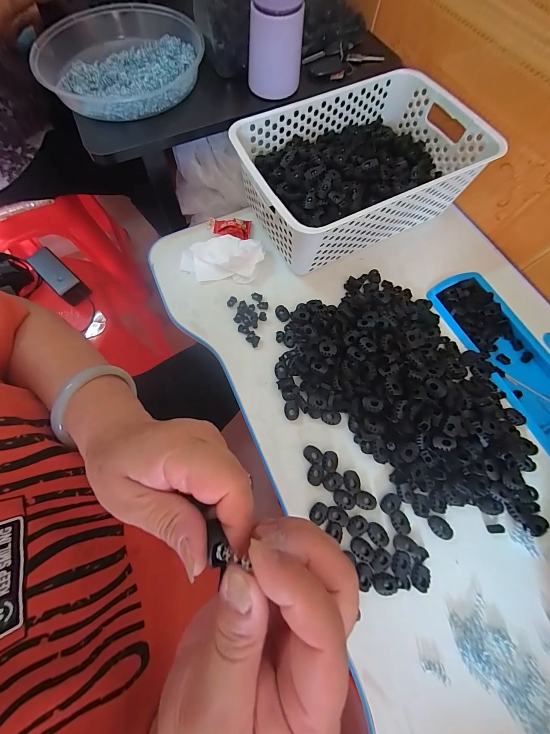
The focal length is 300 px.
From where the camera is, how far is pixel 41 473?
21.0cm

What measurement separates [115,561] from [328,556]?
18.1 cm

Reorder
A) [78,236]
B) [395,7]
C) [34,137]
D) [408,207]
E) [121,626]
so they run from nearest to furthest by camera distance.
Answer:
[121,626] < [408,207] < [395,7] < [34,137] < [78,236]

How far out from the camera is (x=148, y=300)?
3.218 feet

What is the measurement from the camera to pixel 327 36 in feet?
1.341

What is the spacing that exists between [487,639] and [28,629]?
380 millimetres

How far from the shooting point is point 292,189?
0.356 m

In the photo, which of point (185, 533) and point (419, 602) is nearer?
point (185, 533)

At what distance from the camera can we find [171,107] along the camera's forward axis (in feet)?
1.229

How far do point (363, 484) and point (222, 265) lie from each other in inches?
12.78

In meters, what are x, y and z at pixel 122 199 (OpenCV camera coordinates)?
(-0.651, -0.719, 1.131)

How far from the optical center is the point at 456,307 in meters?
0.427

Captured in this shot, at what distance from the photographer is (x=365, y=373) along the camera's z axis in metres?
0.339

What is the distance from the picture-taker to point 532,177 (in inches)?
14.92

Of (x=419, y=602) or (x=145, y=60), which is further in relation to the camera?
(x=145, y=60)

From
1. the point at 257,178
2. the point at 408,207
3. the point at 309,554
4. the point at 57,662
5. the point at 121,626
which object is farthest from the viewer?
the point at 408,207

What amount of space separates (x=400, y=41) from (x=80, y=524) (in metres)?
0.771

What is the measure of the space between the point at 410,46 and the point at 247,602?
28.75 inches

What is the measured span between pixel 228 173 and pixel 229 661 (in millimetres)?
529

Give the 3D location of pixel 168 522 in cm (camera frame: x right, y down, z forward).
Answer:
(-5.5, 7.5, 15.7)

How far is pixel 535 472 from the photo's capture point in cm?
36.7

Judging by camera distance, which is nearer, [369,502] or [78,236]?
[369,502]

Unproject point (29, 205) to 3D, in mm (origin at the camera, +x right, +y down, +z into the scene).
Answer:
(-607, -403, 642)
